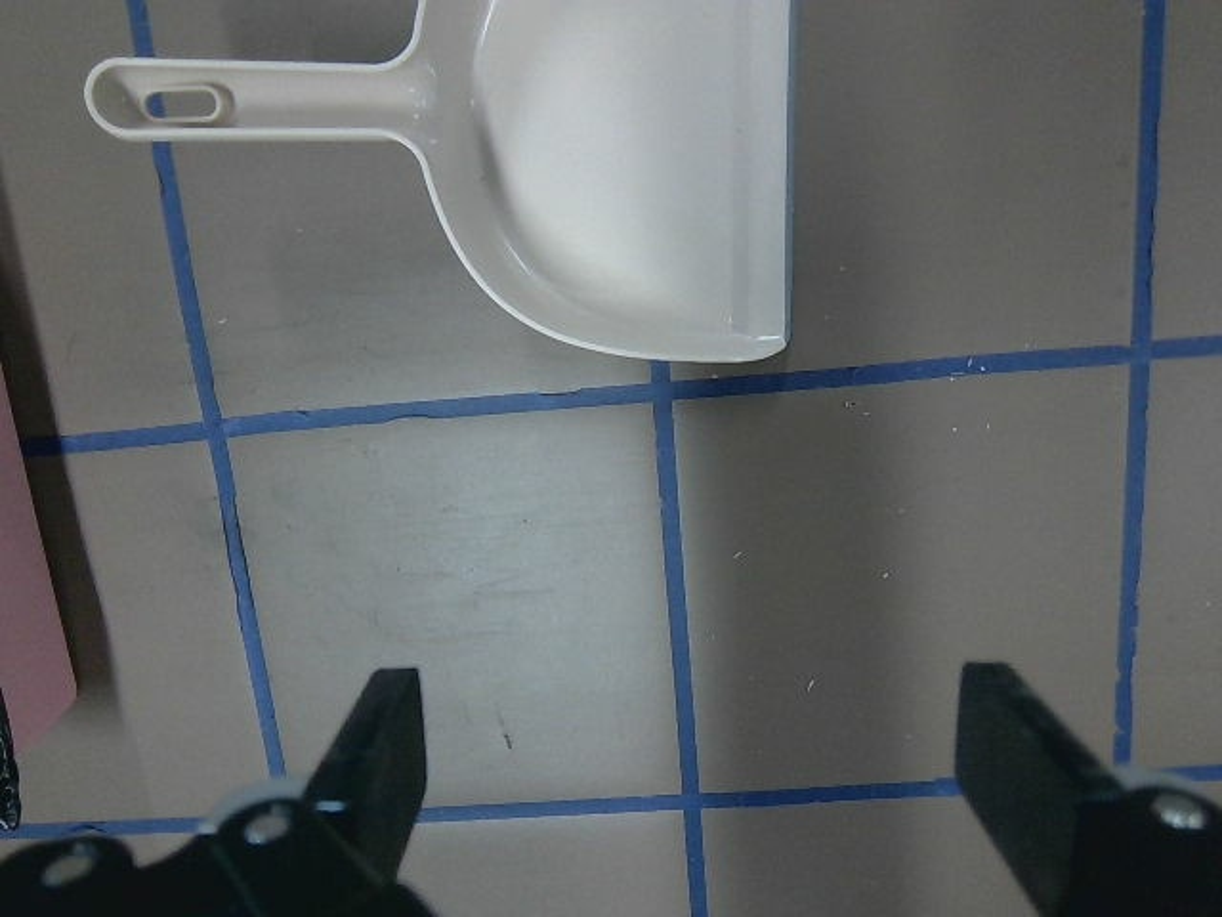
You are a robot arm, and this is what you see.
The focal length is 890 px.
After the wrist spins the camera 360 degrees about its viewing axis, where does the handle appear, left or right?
left
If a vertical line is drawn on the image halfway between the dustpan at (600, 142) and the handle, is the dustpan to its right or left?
right
